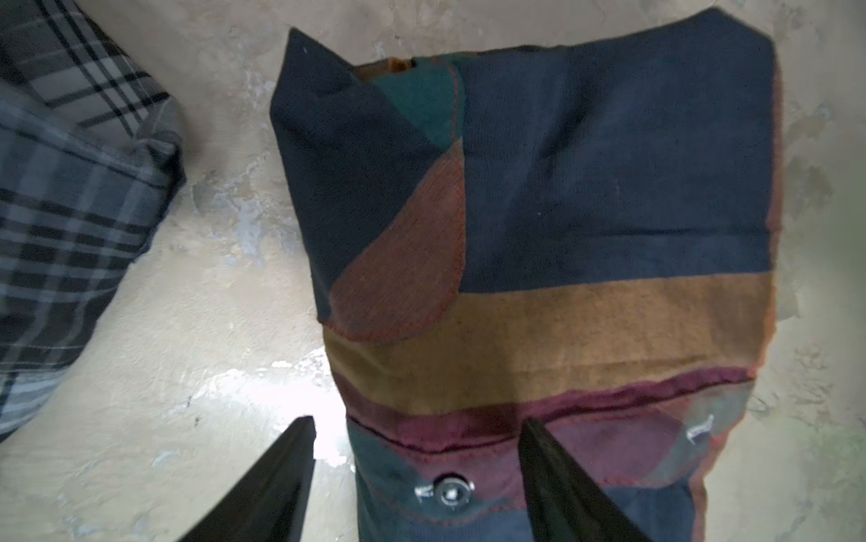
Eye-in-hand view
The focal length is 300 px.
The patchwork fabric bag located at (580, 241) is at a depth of 11 centimeters.
